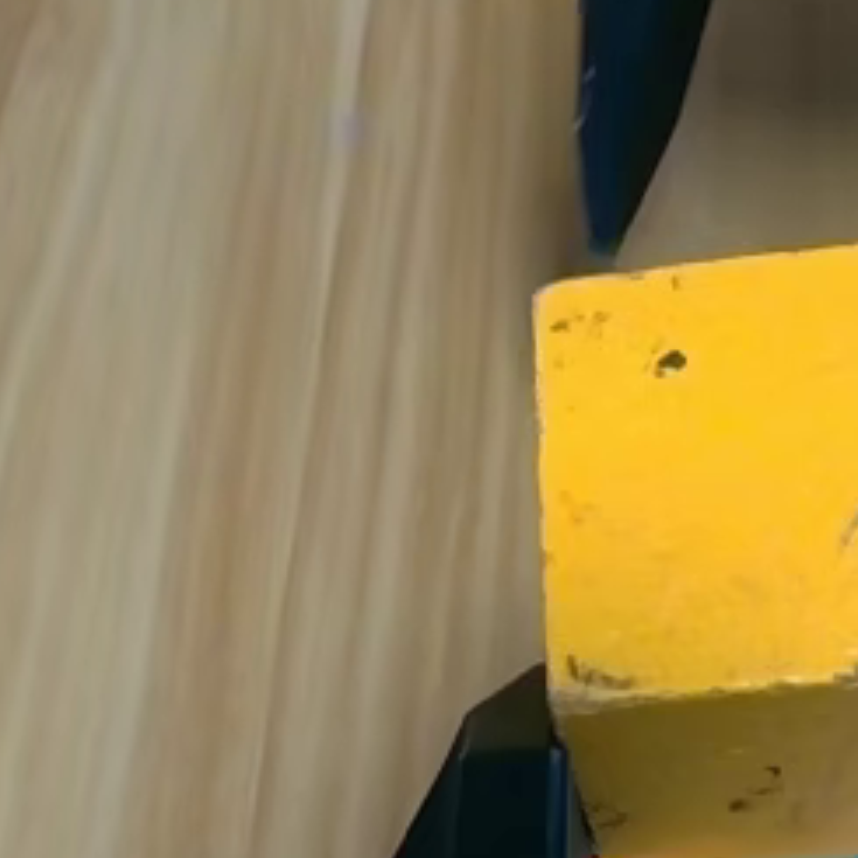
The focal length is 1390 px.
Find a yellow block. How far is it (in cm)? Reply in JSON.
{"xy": [835, 474], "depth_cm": 10.5}
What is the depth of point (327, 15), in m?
0.31
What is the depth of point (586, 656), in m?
0.10
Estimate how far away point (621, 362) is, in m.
0.11
